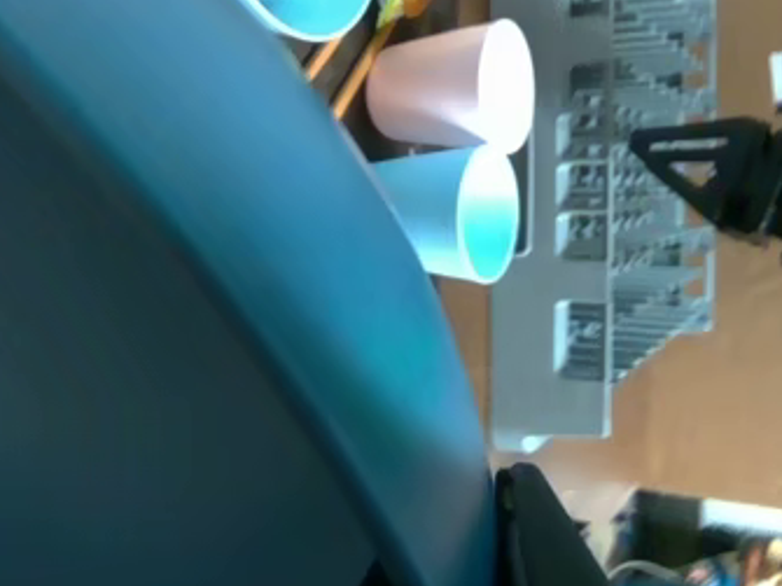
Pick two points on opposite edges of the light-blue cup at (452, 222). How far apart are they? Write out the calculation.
True span ≈ 6.9 cm
Edge pixels: (442, 153), (460, 278)
Span in the image = √((460 - 442)² + (278 - 153)²) = 126 px
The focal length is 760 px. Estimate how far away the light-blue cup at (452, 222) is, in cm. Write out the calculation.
Depth = focal length · true span / span in the image = 760 · 6.9 / 126 = 41.6 cm
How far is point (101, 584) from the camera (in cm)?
12.5
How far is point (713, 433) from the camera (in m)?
1.117
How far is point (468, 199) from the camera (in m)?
0.441
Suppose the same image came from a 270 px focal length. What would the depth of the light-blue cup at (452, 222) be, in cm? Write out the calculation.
Depth = focal length · true span / span in the image = 270 · 6.9 / 126 = 14.8 cm
